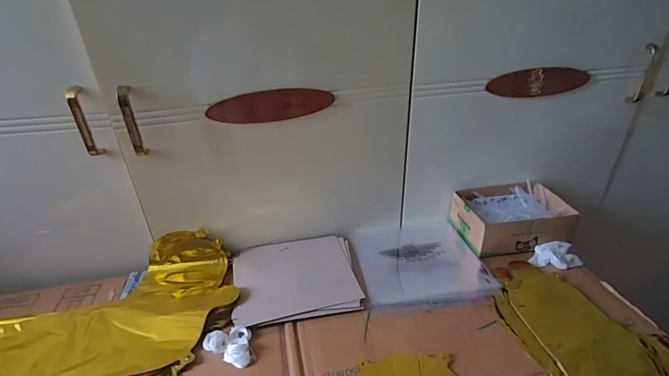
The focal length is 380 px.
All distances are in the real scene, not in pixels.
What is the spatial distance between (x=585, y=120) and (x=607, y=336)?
46.0 centimetres

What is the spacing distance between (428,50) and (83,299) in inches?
40.42

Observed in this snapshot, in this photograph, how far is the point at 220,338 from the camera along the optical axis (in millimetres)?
536

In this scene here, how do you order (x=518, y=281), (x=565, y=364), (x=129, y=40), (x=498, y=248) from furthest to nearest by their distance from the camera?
(x=129, y=40)
(x=498, y=248)
(x=518, y=281)
(x=565, y=364)

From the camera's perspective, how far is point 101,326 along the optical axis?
554 millimetres

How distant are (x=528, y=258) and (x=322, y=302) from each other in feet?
1.254

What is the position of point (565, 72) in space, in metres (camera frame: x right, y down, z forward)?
(0.405, -0.203, 0.663)

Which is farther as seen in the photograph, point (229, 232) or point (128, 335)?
point (229, 232)

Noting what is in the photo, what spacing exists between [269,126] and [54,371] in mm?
483

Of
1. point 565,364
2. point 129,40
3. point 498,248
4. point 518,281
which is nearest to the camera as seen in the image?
point 565,364

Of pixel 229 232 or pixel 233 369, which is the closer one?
pixel 233 369

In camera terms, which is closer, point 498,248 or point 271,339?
point 271,339

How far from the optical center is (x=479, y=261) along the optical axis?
67.0 cm

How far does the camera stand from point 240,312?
576 mm

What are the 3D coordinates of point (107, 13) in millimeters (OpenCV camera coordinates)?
(-600, -462, 998)

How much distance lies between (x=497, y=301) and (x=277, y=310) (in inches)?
13.52

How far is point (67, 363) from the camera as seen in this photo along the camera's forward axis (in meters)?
0.504

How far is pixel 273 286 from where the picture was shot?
0.625 m

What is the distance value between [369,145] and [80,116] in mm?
485

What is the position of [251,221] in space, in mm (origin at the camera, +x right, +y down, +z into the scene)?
(-157, 64, 721)

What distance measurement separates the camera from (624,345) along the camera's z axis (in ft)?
1.679

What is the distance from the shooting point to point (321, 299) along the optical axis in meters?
0.601

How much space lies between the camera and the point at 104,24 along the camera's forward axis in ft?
3.241
